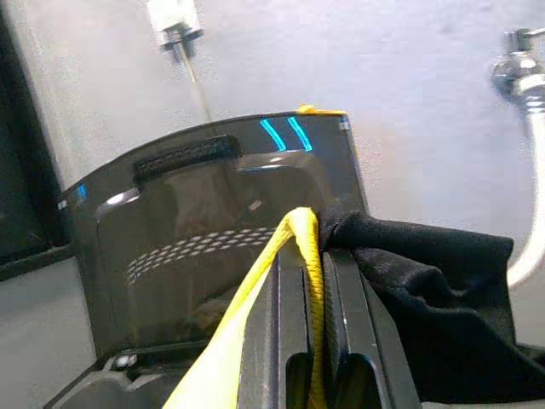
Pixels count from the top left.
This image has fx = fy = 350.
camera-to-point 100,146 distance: 672 millimetres
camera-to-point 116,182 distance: 462 millimetres
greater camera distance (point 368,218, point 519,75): Point 519,75
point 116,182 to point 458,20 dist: 525 millimetres
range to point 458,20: 483 millimetres
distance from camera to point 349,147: 429 millimetres
